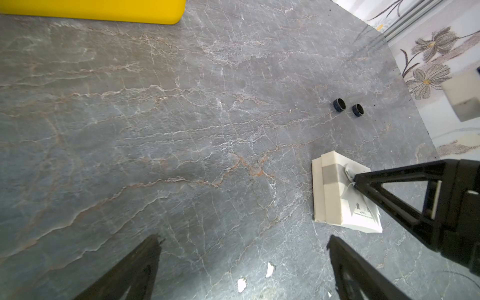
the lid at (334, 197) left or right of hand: Right
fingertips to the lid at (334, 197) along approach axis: 0.074 metres
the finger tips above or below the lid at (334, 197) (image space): Below
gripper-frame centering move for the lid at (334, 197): Right: 0.096 metres, then down: 0.036 metres
